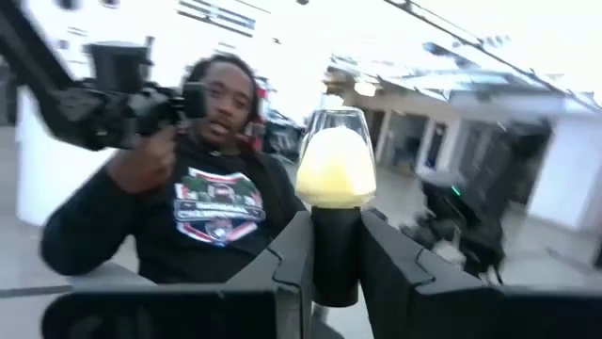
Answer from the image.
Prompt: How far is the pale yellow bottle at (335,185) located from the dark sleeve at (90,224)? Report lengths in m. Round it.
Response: 0.51

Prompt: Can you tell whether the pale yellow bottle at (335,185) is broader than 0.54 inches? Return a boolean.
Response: True

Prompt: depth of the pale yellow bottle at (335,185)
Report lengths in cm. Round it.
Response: 9

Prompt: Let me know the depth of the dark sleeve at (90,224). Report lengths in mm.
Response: 470

